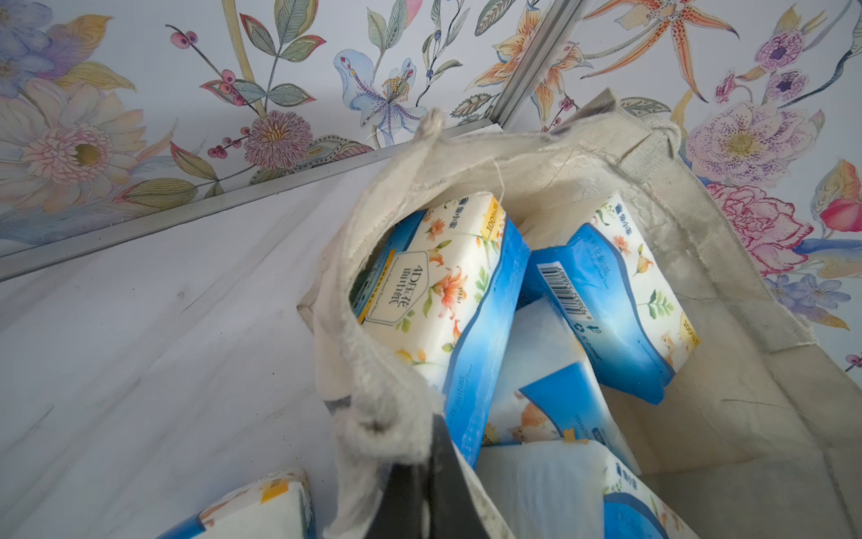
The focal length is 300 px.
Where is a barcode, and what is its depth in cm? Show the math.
Position in the image: (552, 270)
Endpoints: (547, 263), (580, 318)
Apparent size = √((580 - 547)² + (318 - 263)²) = 64 px
Real size ≈ 4.2 cm
Distance = focal length × real size / apparent size = 300 × 4.2 / 64 = 19.7 cm
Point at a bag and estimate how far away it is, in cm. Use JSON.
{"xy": [761, 399], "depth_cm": 21.4}
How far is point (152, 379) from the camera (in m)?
0.277
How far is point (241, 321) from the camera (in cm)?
32.1
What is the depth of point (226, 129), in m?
0.335
